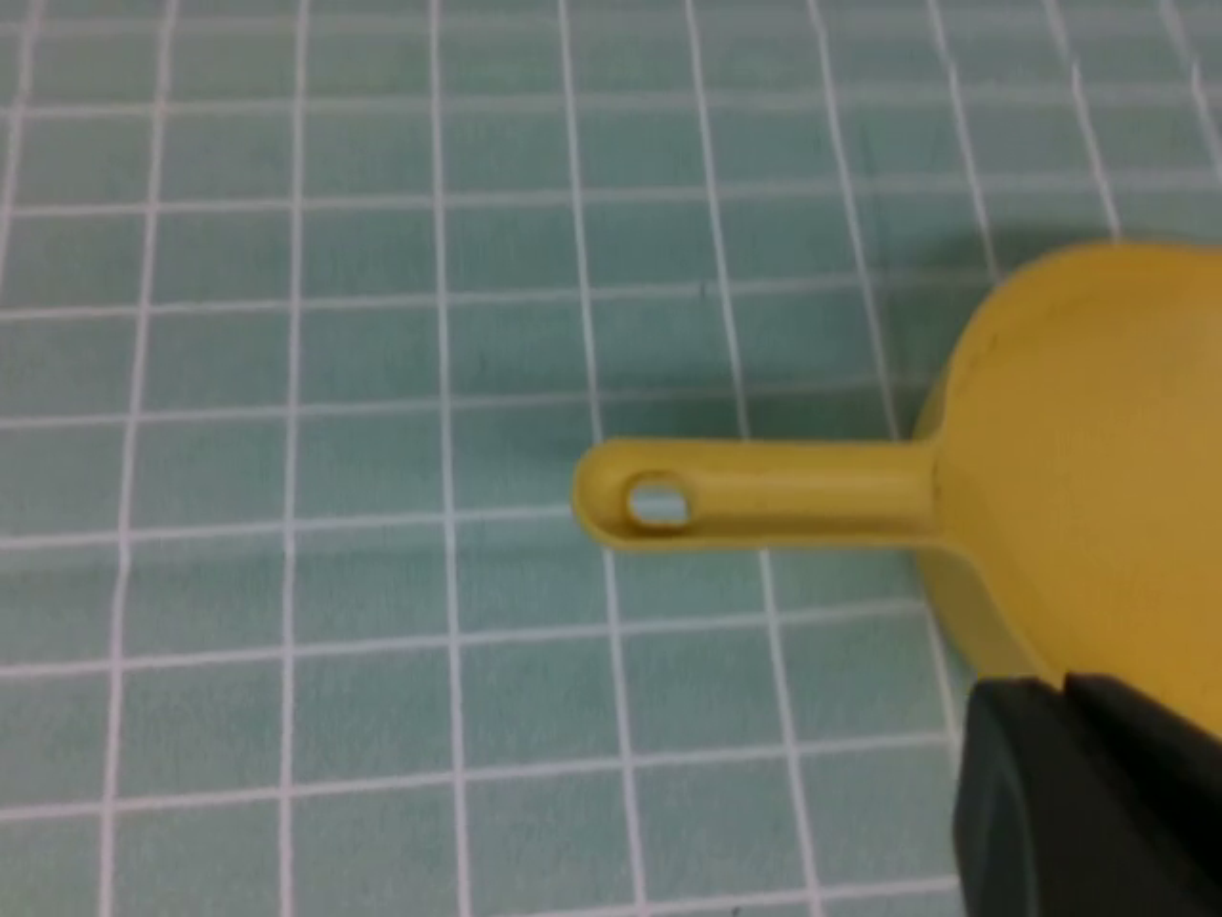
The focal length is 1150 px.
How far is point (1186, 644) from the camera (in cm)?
36.3
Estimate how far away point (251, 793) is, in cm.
32.9
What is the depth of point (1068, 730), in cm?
9.7
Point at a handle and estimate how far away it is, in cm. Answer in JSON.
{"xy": [749, 495], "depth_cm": 31.0}
